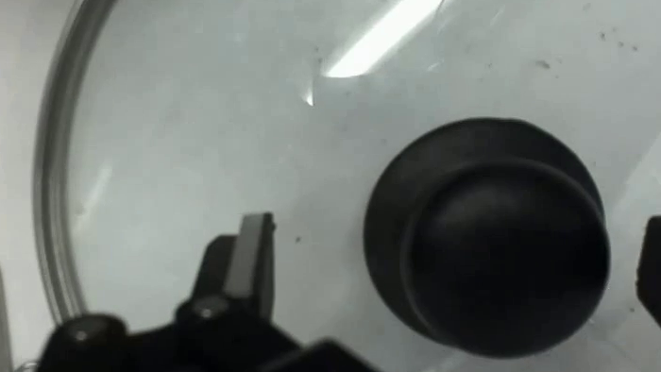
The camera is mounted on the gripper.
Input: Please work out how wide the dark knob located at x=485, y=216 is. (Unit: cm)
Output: My estimate is 6.6 cm.
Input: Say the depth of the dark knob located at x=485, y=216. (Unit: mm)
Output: The camera is 167 mm from the dark knob located at x=485, y=216.
